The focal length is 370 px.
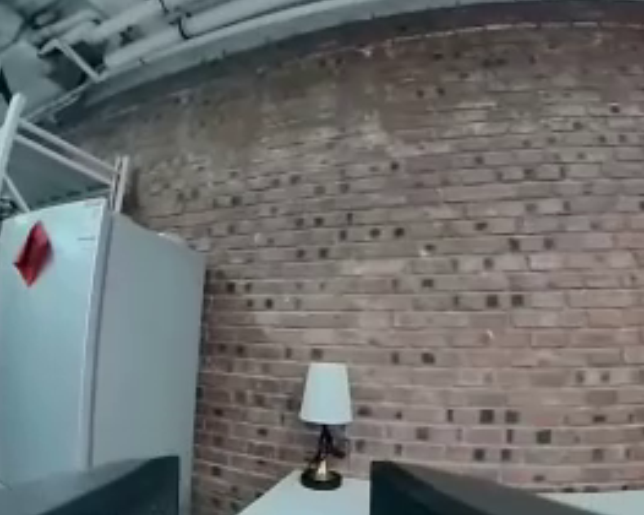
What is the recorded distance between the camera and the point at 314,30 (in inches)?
60.32

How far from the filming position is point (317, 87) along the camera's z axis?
1458 millimetres

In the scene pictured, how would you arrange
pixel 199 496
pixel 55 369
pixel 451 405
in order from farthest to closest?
pixel 199 496
pixel 451 405
pixel 55 369

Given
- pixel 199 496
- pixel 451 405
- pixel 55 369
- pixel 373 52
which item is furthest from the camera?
pixel 373 52

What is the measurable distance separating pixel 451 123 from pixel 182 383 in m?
1.296

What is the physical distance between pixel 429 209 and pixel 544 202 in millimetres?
373

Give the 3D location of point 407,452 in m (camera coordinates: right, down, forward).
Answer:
(0.279, 0.599, 1.073)

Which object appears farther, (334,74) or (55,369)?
(334,74)

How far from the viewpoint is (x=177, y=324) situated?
115.2cm

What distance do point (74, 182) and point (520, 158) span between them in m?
1.842

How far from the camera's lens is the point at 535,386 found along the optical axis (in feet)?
3.352

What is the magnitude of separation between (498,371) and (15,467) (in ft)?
4.751

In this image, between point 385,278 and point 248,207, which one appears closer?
point 385,278

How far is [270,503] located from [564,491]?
871 mm

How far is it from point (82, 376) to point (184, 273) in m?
0.523

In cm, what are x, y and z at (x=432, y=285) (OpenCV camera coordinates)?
(35.1, 8.7, 117.4)

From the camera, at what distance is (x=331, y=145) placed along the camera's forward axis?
1.381m

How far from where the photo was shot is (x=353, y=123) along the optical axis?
1374 mm

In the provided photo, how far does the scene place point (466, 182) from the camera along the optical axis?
1.214 metres

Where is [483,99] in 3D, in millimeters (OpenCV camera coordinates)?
(582, -561, 1257)

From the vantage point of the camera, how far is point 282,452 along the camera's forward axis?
1.172 metres

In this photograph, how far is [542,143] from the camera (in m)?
1.169

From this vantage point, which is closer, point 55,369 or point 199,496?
point 55,369
